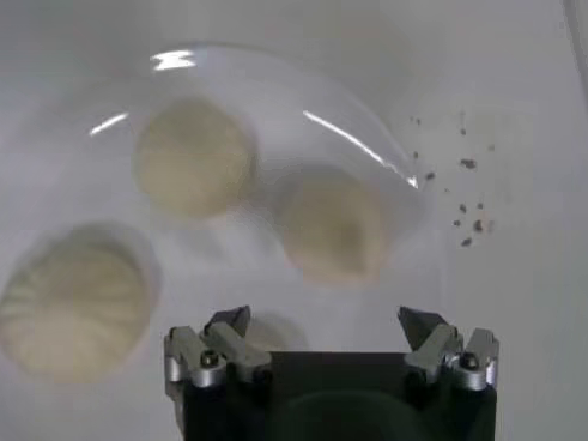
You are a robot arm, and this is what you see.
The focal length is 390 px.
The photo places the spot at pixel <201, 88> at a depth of 29.0 cm.
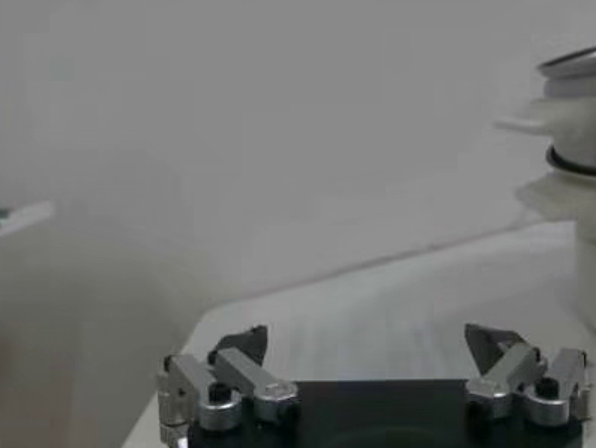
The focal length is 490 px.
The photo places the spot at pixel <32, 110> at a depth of 66.5 cm.
